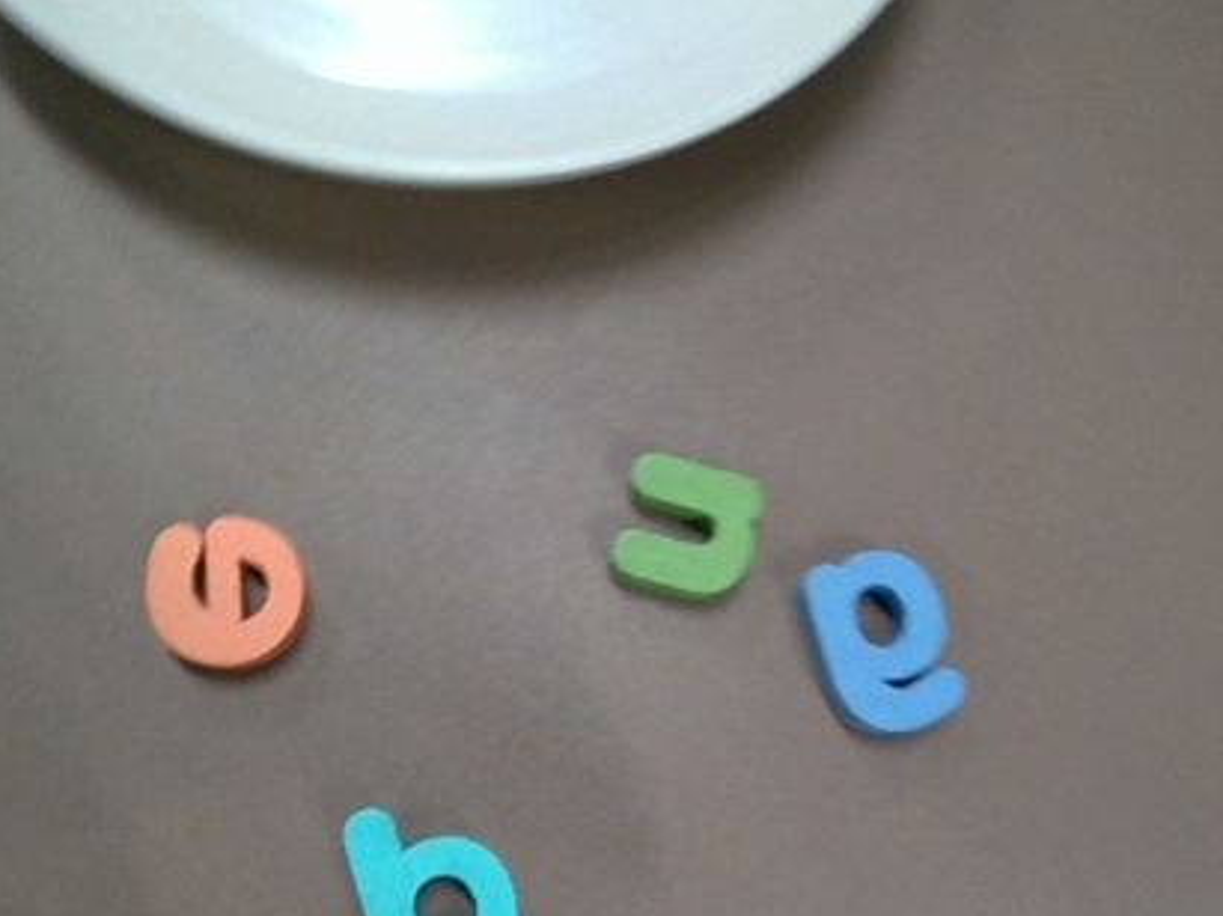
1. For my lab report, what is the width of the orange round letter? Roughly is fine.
approximately 0.03 m
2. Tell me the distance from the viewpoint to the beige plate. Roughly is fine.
approximately 0.22 m
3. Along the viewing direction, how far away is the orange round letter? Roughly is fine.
approximately 0.19 m
